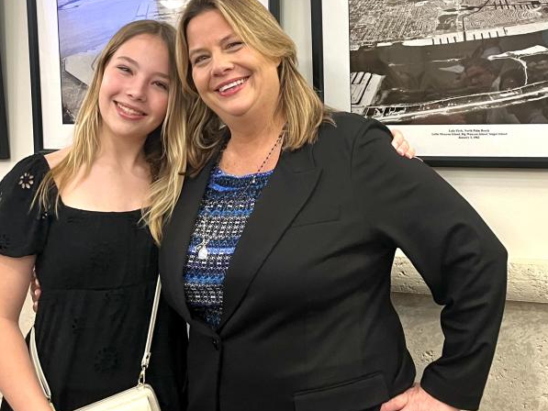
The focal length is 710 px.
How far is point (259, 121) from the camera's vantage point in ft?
5.00

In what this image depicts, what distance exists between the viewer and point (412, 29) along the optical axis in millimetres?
1751

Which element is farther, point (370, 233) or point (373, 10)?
point (373, 10)

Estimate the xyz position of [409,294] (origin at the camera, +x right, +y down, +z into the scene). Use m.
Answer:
(0.35, 0.23, 1.84)

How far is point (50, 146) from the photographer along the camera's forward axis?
2115mm

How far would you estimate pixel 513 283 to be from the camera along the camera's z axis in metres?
1.72

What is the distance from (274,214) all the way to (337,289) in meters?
0.19

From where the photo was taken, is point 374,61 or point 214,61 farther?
point 374,61

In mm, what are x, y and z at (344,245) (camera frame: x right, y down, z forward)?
(136, 77, 1382)

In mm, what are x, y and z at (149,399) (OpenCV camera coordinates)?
(-266, 413, 1501)

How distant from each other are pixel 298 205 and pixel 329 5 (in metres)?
0.65

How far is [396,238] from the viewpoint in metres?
1.37

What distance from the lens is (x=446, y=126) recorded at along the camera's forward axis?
176 cm

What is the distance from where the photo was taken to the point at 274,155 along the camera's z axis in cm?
152

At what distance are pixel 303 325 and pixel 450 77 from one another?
2.42 ft

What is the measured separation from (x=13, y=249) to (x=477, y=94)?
1126 mm

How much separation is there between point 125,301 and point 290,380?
1.36ft

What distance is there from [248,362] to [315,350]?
140mm

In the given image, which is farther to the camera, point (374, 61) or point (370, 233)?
point (374, 61)

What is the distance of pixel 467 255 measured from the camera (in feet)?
4.43

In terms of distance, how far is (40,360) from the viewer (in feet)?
5.11
